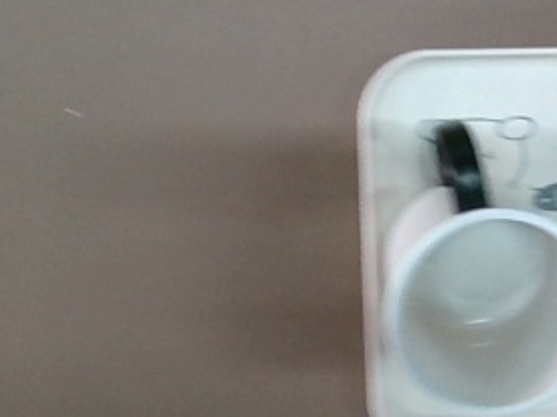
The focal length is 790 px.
**Question:** How far into the scene is pixel (71, 328), counting from the camera?
**Answer:** 43.2 centimetres

**Question:** Out of pixel (424, 231) and the small white mug at pixel (491, 308), which one is the farther away?
**Answer:** the small white mug at pixel (491, 308)

**Question:** What is the distance between the camera and pixel (341, 371)?
**Answer:** 42.8 centimetres

**Question:** checking depth order, pixel (470, 31) or pixel (73, 381) nearer the camera?
**Answer:** pixel (470, 31)

**Question:** From the camera, how far is pixel (197, 407)?
**Answer:** 43.8 centimetres

